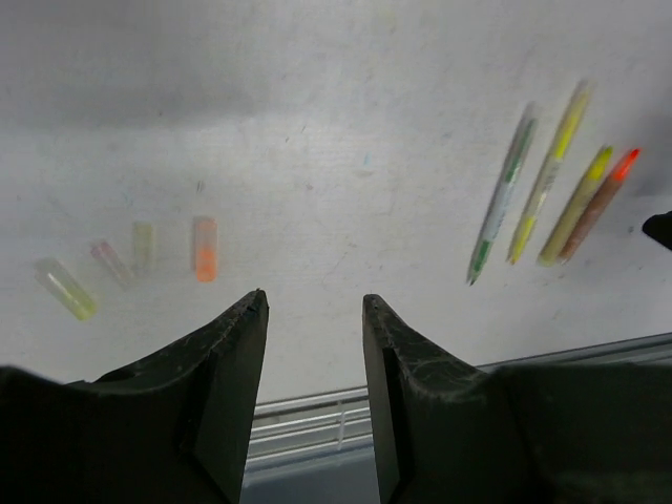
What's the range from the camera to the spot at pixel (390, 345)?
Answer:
9.3 cm
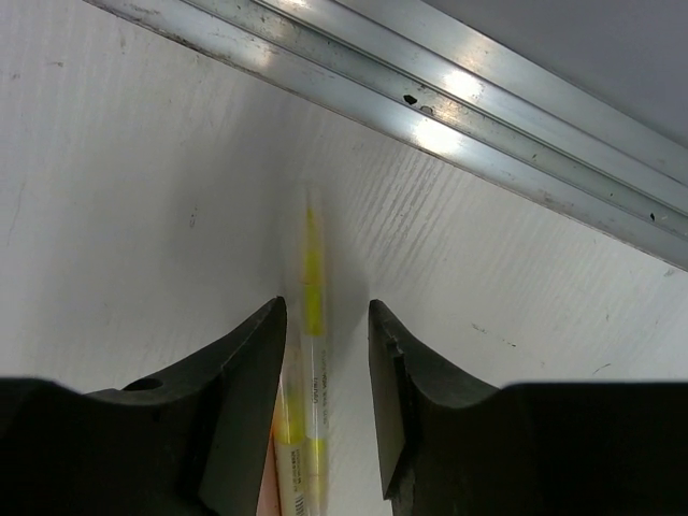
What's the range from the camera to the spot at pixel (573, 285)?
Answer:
16.6 cm
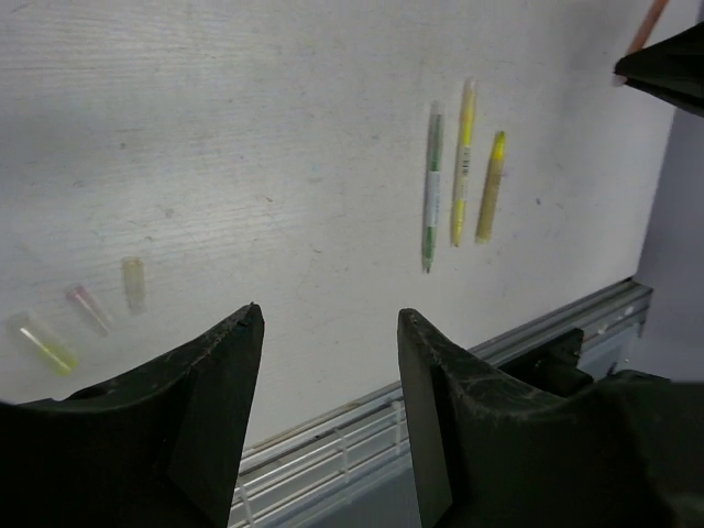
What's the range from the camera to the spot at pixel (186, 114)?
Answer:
25.1 cm
